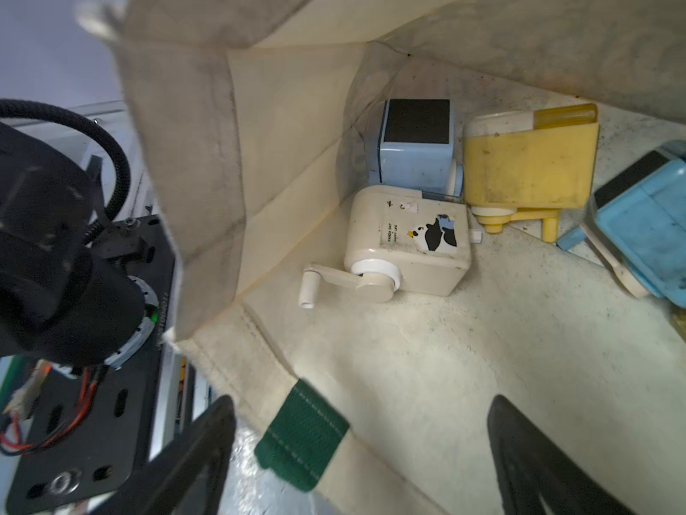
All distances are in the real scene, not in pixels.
point column 476, row 131–point column 630, row 376 distance: 17.5 centimeters
point column 24, row 286–point column 64, row 358 distance: 7.2 centimeters
point column 140, row 210–point column 564, row 201 distance: 36.5 centimeters
lens-to-point column 564, row 201 distance: 18.6 centimeters
point column 24, row 286 z-depth: 13.5 centimeters
camera-to-point column 74, row 214 distance: 15.5 centimeters
